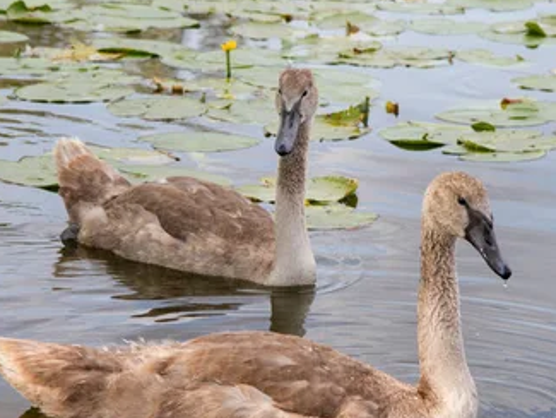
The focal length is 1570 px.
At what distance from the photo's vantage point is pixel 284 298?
35.1 ft

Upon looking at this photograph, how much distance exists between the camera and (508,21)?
1808 cm

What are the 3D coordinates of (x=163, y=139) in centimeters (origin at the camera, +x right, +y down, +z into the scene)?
(-95, -58, 1310)

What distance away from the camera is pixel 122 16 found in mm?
17146

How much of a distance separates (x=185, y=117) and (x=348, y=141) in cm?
143

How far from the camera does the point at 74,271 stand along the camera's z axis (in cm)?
1087

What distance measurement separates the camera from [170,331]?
9.65 metres

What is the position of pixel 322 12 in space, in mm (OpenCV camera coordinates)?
(507, -2234, 18036)

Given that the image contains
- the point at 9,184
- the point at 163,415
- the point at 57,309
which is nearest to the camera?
the point at 163,415

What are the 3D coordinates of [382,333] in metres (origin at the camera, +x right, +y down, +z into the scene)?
(0.65, 0.77, 9.80)

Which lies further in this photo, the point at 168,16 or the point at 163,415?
the point at 168,16

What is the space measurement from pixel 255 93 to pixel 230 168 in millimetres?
1799

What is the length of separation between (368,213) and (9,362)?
14.7ft

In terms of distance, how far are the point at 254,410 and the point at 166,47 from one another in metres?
8.56

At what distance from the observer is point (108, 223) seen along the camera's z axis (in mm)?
11425

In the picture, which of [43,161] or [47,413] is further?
[43,161]

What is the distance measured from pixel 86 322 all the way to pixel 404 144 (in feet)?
15.2

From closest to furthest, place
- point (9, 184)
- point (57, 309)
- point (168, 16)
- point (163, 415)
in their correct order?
point (163, 415)
point (57, 309)
point (9, 184)
point (168, 16)

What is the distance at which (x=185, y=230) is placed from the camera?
11.1 m

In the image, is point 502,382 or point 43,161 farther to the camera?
point 43,161

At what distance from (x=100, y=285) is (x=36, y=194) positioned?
1968 millimetres

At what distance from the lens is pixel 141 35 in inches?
663

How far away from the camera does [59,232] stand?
458 inches
